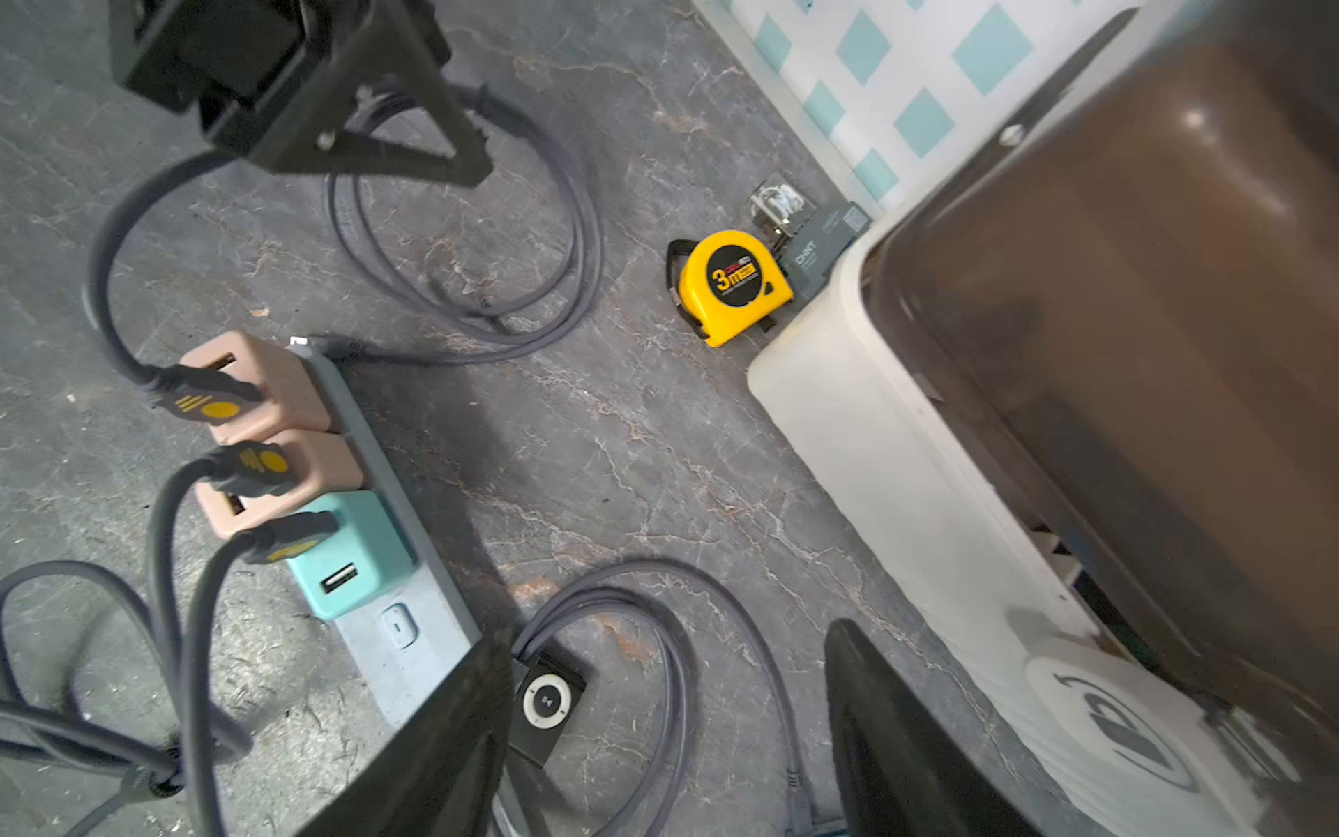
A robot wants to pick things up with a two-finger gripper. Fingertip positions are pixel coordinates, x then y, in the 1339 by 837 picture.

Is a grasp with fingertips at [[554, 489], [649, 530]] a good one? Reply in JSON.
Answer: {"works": false, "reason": "misses"}

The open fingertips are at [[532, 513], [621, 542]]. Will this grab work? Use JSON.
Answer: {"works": false, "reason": "misses"}

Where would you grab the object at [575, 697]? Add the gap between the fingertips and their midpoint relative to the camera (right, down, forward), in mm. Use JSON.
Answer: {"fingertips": [[504, 624], [610, 674]], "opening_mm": 60, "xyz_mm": [-53, 118, 242]}

